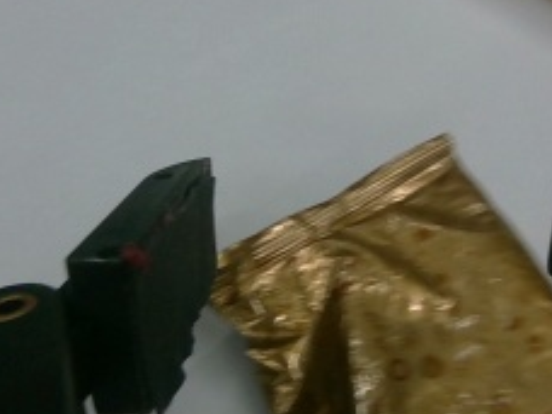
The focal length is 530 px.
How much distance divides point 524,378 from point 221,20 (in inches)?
7.46

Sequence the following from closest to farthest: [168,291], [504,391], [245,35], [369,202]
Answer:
1. [168,291]
2. [504,391]
3. [369,202]
4. [245,35]

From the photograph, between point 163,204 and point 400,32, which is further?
point 400,32

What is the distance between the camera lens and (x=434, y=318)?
0.441 feet

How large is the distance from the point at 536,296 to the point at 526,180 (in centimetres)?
6.8

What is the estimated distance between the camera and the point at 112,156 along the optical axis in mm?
193

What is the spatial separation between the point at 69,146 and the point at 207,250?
0.12 meters

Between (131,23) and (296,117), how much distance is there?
0.290ft

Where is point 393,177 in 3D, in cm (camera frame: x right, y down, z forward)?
(3.7, -0.9, 16.1)

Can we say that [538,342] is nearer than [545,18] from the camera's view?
Yes

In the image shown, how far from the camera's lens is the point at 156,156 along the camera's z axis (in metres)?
0.19

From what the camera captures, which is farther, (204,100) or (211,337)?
(204,100)

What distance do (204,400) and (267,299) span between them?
0.04m

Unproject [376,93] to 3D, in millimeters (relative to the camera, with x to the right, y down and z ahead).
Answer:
(42, -48, 215)

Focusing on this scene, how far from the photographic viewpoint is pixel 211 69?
22.0 cm

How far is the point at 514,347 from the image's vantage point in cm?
12.9

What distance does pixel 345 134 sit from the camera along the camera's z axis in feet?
0.66

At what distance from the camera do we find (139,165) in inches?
7.51

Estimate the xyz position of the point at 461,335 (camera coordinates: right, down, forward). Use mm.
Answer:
(48, 33, 132)

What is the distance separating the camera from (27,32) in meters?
0.23

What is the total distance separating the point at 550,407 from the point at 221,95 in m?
0.16

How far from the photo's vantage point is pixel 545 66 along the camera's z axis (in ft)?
0.75

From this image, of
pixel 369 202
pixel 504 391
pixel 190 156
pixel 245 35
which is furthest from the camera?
pixel 245 35
